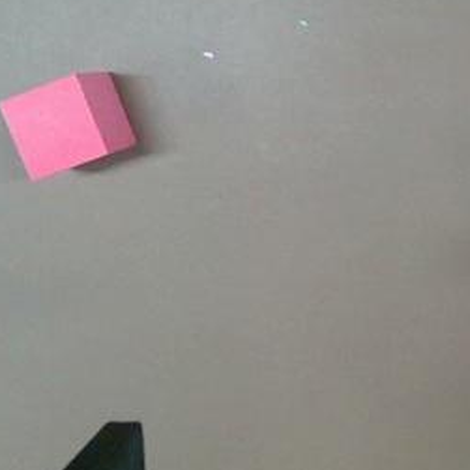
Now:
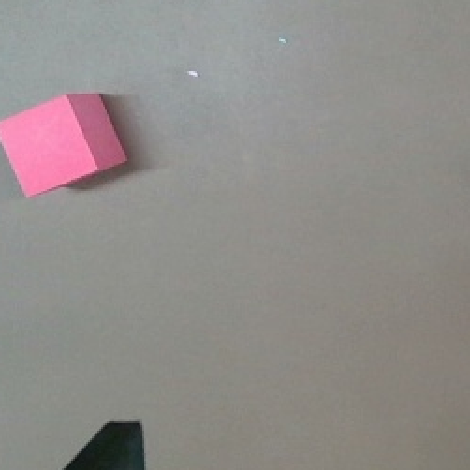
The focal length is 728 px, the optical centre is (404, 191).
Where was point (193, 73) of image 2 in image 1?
[209, 55]
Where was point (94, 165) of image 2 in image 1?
[103, 148]
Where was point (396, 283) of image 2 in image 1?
[412, 280]
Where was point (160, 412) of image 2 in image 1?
[162, 402]
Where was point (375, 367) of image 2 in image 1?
[388, 366]
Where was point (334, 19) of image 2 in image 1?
[358, 3]
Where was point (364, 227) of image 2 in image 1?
[382, 221]
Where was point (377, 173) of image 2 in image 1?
[397, 165]
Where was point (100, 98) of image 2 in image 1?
[109, 77]
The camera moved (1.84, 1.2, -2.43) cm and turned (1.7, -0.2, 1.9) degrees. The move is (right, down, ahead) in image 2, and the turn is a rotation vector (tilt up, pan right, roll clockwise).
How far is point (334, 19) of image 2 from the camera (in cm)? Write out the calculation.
Match in image 1: (358, 3)
Lens distortion: small
Corrected for the turn = (358, 3) rotated by (-1.7, 0.2, -1.9) degrees = (355, 27)
Parallax in x = 355 − 334 = 21 px
Pixels from centre = 355 − 404 = -49 px
Depth = (focal length × move right − pixels from centre × move ahead) / parallax = (728 × 1.84 − (-49) × (-2.43)) / 21 = (1339.52 − 119.07) / 21 = 1220.45 / 21 = 58.1 cm
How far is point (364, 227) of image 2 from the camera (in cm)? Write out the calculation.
Match in image 1: (382, 221)
Lens distortion: small
Corrected for the turn = (382, 221) rotated by (-1.7, 0.2, -1.9) degrees = (386, 243)
Parallax in x = 386 − 364 = 22 px
Pixels from centre = 386 − 404 = -18 px
Depth = (focal length × move right − pixels from centre × move ahead) / parallax = (728 × 1.84 − (-18) × (-2.43)) / 22 = (1339.52 − 43.74) / 22 = 1295.78 / 22 = 58.9 cm
